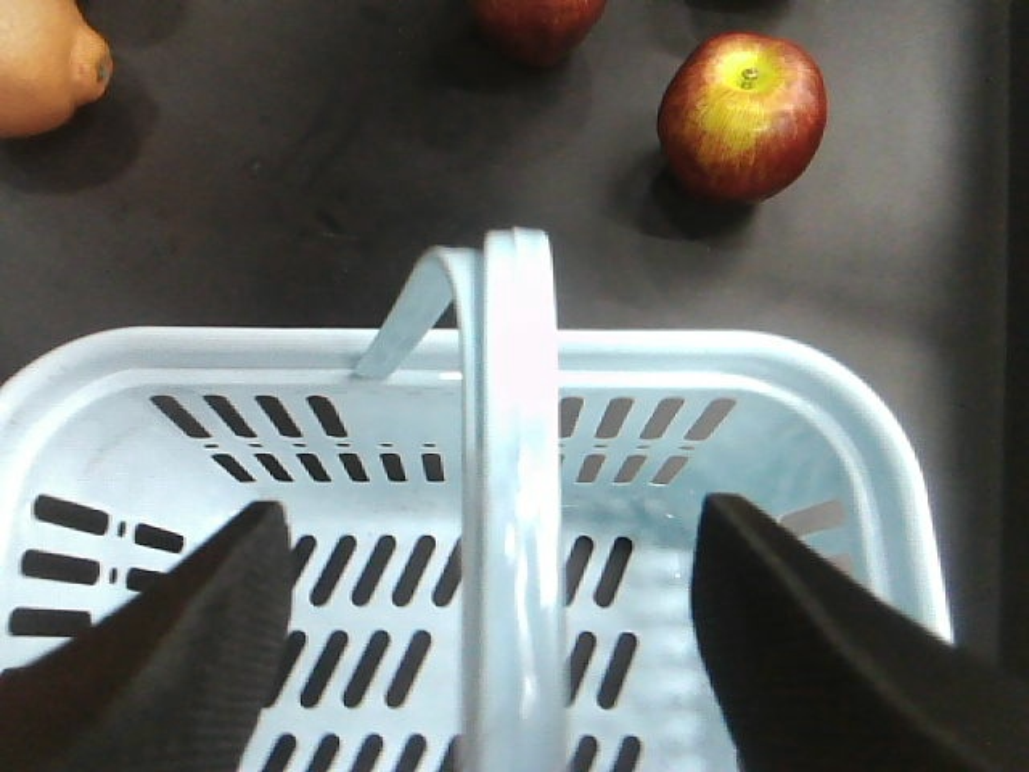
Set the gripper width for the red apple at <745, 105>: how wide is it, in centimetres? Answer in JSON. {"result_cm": 7.2}
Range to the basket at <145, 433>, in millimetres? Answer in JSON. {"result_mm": 263}
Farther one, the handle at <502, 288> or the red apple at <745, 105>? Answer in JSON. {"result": "red apple"}
